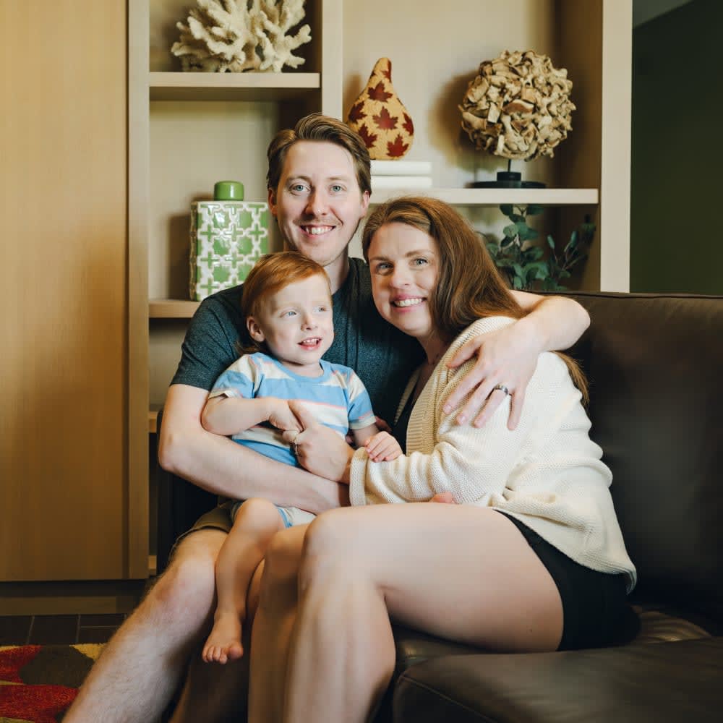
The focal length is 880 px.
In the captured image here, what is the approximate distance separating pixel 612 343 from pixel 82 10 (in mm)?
1848

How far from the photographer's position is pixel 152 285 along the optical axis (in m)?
2.92

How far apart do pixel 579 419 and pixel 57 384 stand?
1683 mm

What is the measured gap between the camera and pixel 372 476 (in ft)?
4.99

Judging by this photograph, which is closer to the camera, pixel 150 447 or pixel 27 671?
pixel 27 671

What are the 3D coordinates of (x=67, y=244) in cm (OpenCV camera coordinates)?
(-87, -35, 261)

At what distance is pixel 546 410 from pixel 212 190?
68.7 inches

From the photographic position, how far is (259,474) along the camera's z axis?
165 centimetres

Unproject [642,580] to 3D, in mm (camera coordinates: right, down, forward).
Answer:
(500, 389, 1566)

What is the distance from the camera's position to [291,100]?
9.43 feet

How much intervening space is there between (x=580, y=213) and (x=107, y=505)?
1.77 m

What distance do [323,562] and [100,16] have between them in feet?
6.45

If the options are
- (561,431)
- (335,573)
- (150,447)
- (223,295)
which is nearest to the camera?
(335,573)

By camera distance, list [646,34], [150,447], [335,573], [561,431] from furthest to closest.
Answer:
1. [646,34]
2. [150,447]
3. [561,431]
4. [335,573]

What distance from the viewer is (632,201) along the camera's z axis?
16.0ft

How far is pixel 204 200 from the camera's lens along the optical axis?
2893 millimetres

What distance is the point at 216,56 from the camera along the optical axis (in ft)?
8.71

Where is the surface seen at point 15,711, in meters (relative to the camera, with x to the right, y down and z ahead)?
(-0.80, 0.81, 2.04)

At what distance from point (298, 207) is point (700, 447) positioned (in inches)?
37.8

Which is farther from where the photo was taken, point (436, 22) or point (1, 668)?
point (436, 22)

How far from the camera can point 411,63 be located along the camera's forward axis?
297 cm

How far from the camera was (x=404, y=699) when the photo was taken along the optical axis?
1.16 m

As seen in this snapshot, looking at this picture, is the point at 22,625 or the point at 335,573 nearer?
the point at 335,573
